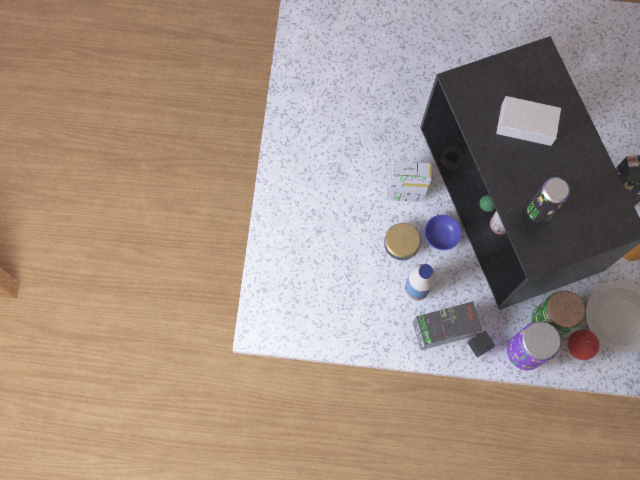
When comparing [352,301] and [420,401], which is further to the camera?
[420,401]

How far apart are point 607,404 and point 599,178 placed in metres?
1.146

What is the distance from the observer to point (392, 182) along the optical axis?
2070mm

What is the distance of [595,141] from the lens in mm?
1931

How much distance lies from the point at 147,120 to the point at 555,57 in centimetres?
152.1

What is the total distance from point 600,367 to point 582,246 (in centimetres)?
37.0

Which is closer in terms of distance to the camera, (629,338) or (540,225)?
(540,225)

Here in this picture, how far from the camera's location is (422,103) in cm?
226.2

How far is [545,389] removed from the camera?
9.261ft

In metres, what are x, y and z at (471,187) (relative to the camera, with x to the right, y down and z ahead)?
(0.363, -0.126, 2.194)

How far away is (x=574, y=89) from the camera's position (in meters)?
1.964

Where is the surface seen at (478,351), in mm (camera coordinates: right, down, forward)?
(355, 250, 2049)

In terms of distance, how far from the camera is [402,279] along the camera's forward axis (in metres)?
2.135

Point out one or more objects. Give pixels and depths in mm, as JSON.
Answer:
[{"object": "bowl", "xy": [442, 232], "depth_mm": 2165}, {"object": "plate", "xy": [616, 315], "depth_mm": 2117}]

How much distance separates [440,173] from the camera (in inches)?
86.90

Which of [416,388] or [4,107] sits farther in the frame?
[4,107]

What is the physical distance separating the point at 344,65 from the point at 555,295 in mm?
777

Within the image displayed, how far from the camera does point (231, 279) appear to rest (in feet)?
9.520
